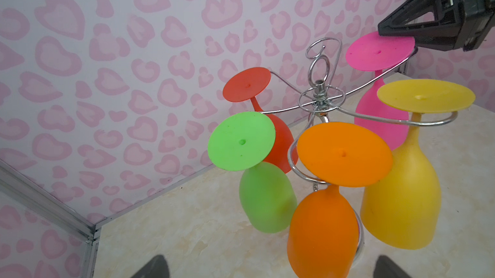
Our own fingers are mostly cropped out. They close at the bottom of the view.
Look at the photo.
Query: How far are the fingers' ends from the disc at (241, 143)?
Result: 15.7 centimetres
